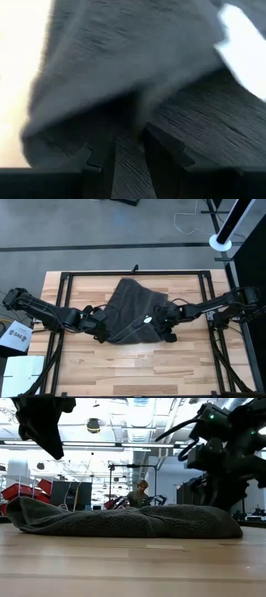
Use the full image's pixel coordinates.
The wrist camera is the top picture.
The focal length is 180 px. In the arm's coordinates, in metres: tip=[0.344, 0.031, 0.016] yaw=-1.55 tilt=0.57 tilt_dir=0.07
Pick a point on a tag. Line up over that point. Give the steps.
Tag: pixel (250, 55)
Spot straight below the gripper: (130, 132)
Gap right in the picture ≈ 0.093 m
Gap up in the picture ≈ 0.057 m
Picture right, in the arm's axes = (cos(yaw), sin(yaw)) = (cos(-1.55), sin(-1.55)) = (0.021, -1.000)
Picture up, in the arm's axes = (-sin(yaw), cos(yaw)) = (1.000, 0.021)
Move = gap right × picture right + gap up × picture up = 0.093 × (0.021, -1.000) + 0.057 × (1.000, 0.021) = (0.059, -0.092) m
New position = tip + move = (0.344, 0.031) + (0.059, -0.092) = (0.403, -0.061) m
Distance to move = √(0.059² + (-0.092)²) = 0.109 m
Lined up already (within 0.02 m)? 0.109 ≥ 0.02, so no
